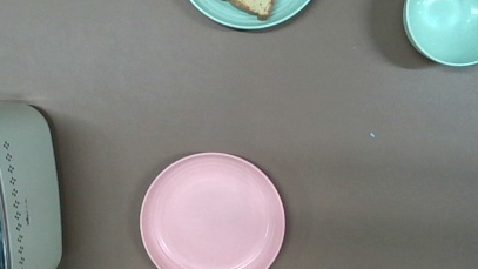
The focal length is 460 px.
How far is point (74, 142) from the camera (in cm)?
63.7
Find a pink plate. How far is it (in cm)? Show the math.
Location: (213, 222)
Edges: (140, 223), (285, 223)
Size in pixels = 285 - 140 = 145 px
Physical size ≈ 20.2 cm
Distance = focal length × physical size / size in pixels = 460 × 20.2 / 145 = 64.1 cm
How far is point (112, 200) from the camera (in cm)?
64.8
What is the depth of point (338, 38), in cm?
59.7
